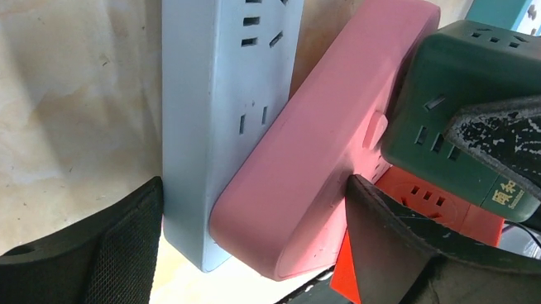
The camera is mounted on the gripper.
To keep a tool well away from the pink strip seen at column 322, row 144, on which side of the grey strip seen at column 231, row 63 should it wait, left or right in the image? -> Left.
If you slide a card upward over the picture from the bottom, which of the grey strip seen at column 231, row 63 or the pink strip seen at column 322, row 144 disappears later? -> The grey strip.
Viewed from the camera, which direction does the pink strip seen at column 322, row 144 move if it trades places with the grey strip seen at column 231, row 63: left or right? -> Left.
